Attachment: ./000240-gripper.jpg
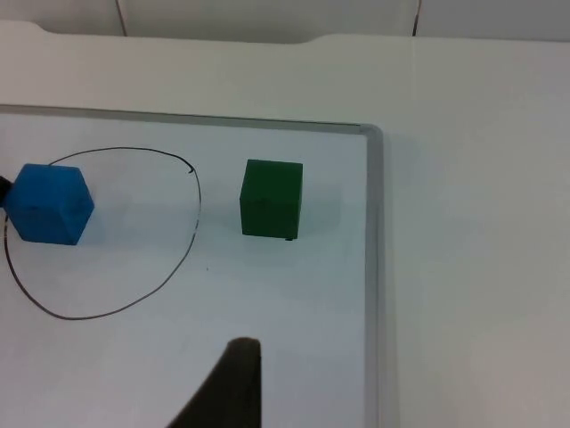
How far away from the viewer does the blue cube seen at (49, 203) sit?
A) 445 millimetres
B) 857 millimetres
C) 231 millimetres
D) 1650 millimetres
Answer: A) 445 millimetres
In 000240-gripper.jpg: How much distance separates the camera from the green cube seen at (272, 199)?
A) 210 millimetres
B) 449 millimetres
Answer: B) 449 millimetres
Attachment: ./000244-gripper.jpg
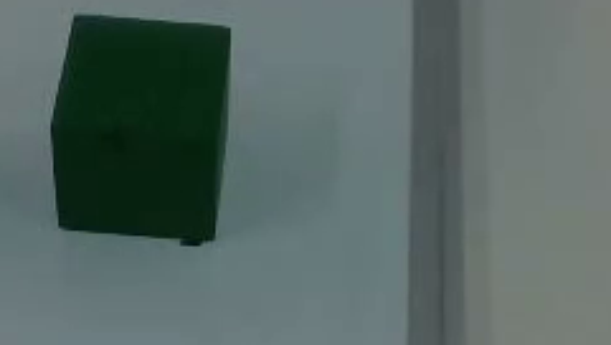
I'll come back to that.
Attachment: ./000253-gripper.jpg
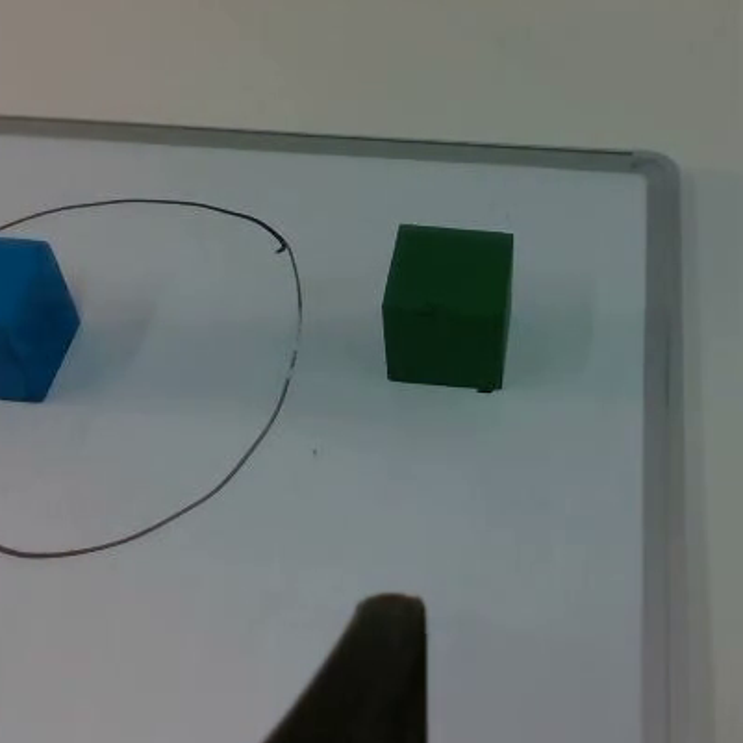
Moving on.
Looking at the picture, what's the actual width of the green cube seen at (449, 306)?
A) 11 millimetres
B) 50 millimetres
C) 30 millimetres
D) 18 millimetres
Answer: B) 50 millimetres
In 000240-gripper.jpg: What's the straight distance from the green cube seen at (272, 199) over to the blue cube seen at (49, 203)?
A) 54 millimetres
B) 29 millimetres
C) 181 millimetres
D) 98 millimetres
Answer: C) 181 millimetres
